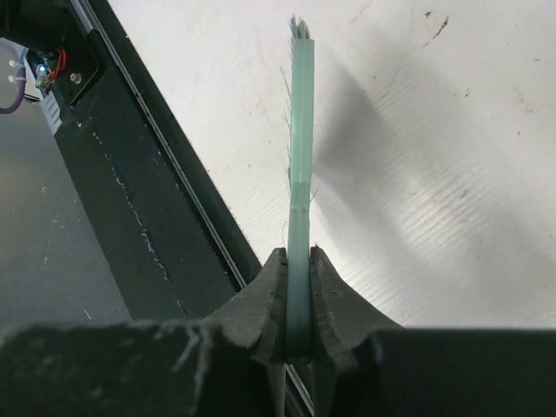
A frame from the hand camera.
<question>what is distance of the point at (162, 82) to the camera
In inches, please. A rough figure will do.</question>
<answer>16 in</answer>
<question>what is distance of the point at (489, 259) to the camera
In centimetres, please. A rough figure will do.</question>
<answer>25 cm</answer>
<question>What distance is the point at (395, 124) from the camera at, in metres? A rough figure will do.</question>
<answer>0.29 m</answer>
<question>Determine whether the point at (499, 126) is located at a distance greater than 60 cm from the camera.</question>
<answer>no</answer>
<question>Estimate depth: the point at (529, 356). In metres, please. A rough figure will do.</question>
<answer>0.03 m</answer>
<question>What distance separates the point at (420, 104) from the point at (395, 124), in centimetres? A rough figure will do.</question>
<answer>2 cm</answer>
